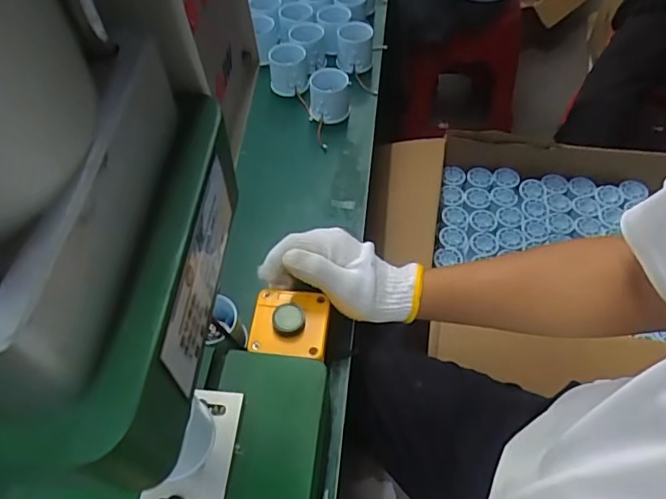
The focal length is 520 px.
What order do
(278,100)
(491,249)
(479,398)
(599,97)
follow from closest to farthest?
1. (479,398)
2. (278,100)
3. (491,249)
4. (599,97)

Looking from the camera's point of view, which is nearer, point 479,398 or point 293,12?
point 479,398

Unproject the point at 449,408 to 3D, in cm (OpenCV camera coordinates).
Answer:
(15.4, 21.1, 68.4)

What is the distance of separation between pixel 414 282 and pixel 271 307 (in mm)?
136

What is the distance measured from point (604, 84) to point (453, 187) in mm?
413

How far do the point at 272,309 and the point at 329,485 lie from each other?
15.7 centimetres

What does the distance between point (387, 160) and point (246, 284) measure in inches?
24.20

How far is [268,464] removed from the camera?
1.287 ft

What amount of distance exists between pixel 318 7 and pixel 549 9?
204.5 cm

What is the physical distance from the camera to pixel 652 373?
0.309 meters

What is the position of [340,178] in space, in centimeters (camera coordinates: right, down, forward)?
(0.9, -8.9, 64.9)

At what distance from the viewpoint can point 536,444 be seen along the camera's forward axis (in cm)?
53.8

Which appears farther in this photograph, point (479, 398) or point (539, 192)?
point (539, 192)

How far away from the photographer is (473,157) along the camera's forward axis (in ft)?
3.773

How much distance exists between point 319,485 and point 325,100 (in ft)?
1.515

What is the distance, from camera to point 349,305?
0.472 m

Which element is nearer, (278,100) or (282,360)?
(282,360)

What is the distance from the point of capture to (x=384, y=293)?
0.485m

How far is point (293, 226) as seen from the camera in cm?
63.5

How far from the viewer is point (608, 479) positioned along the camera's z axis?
0.335m

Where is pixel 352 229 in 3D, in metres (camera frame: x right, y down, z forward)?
(0.022, -0.024, 0.609)

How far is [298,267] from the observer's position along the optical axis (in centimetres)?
45.4

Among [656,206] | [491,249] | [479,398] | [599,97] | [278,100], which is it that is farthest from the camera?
[599,97]
